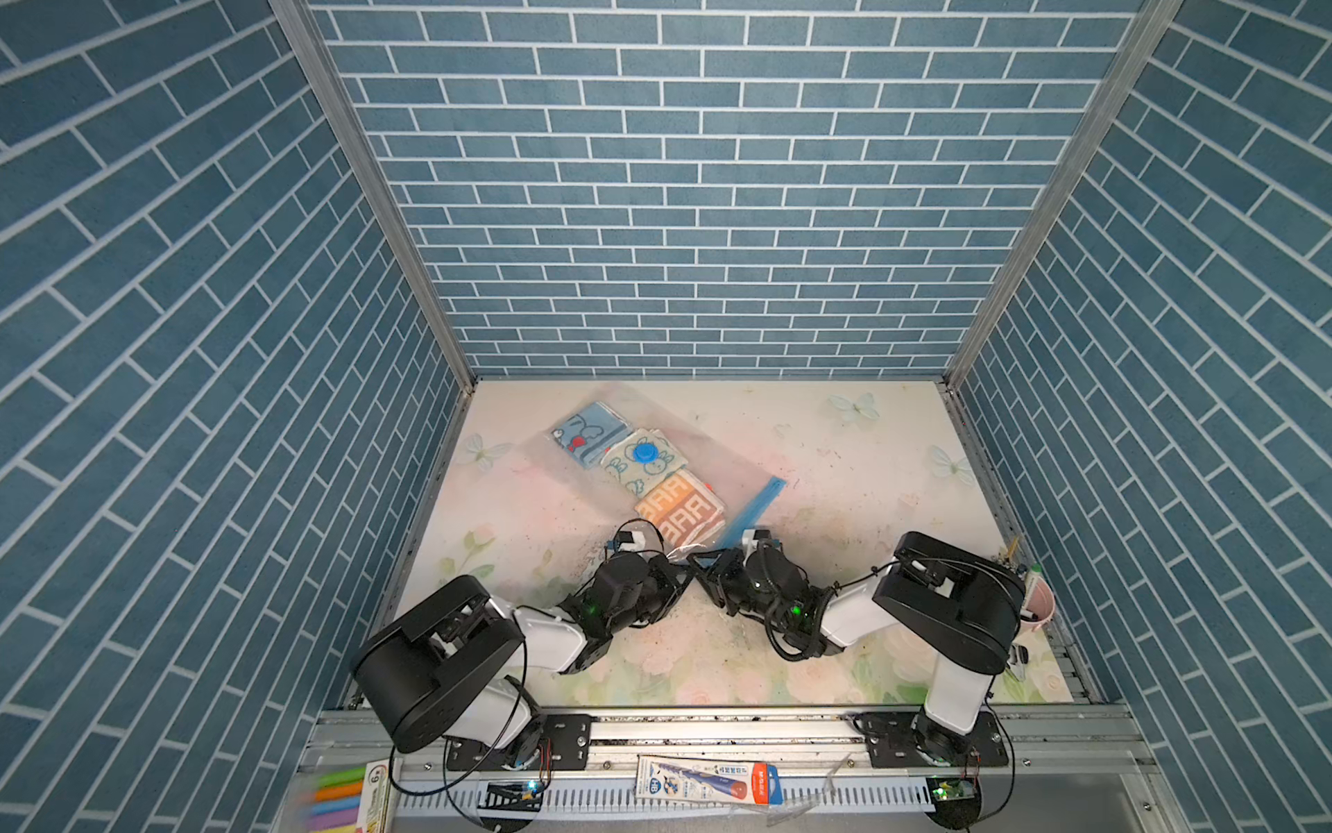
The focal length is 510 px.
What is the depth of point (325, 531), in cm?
78.8
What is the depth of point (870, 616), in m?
0.589
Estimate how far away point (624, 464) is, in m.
1.047
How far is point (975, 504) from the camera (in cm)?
103.5
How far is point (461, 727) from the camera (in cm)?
53.0
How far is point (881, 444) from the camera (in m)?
1.126
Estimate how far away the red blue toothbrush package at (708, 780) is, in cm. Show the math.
Opposite edges: (635, 775), (781, 784)
Actual size ≈ 20.7 cm
Apparent size = √((781 − 635)² + (784 − 775)²) = 146 px
Distance = focal length × actual size / apparent size = 510 × 20.7 / 146 = 72.3 cm
